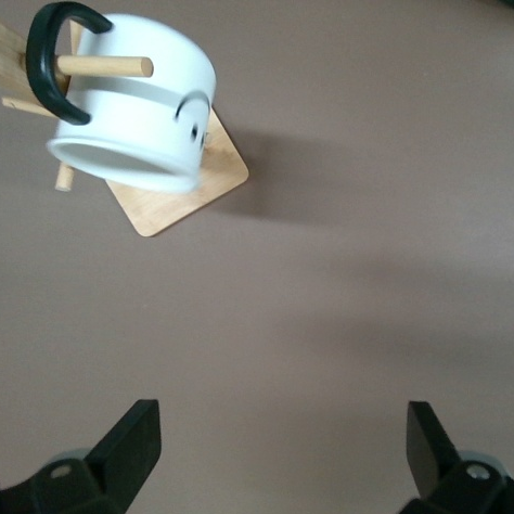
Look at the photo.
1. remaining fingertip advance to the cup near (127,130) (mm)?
Approximately 92 millimeters
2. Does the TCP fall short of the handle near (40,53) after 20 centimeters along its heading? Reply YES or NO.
NO
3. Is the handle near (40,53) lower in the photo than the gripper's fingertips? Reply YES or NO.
NO
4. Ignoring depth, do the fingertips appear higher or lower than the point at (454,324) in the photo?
Lower
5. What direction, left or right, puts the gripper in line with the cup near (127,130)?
Left
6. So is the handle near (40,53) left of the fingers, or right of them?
Left
